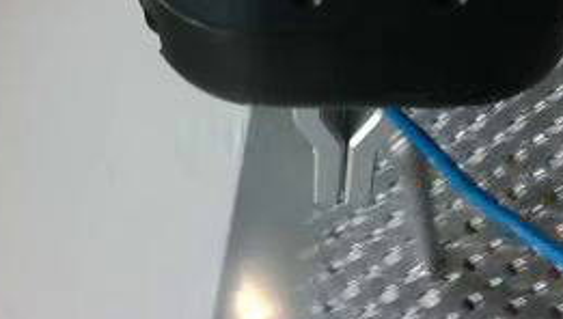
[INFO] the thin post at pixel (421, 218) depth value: 0.345 m
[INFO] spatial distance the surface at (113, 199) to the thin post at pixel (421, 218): 0.185 m
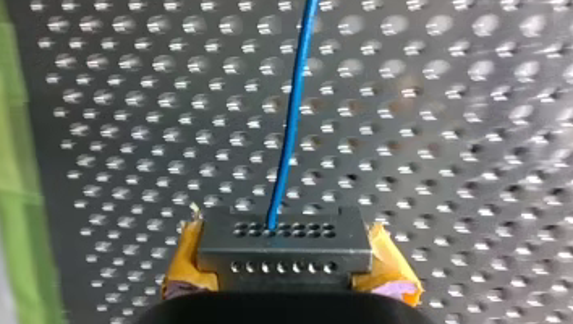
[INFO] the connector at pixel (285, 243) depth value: 0.113 m
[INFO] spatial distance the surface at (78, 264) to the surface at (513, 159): 0.276 m
